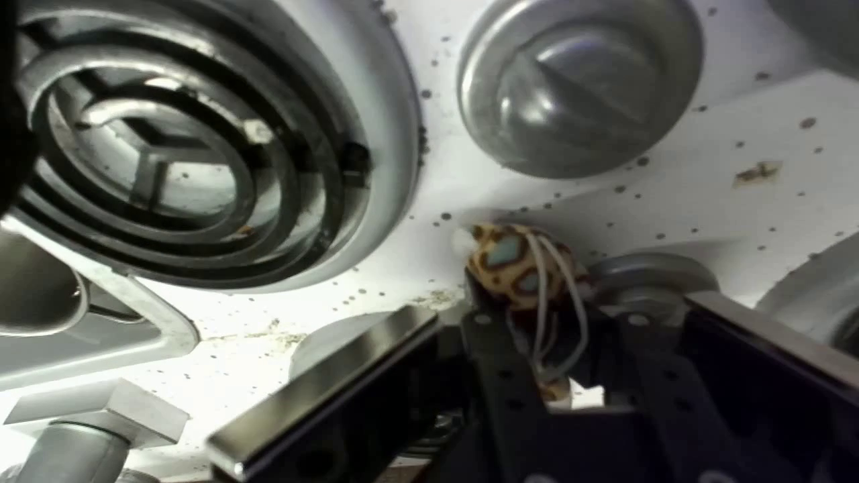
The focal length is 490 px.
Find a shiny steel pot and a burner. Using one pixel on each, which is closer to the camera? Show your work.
Shiny steel pot: pixel (55, 312), depth ≈ 21.2 cm
Burner: pixel (198, 162), depth ≈ 13.0 cm
Comparison: 13.0 < 21.2
Answer: burner
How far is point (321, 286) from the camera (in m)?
0.178
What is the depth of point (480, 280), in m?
0.144
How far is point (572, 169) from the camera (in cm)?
12.3
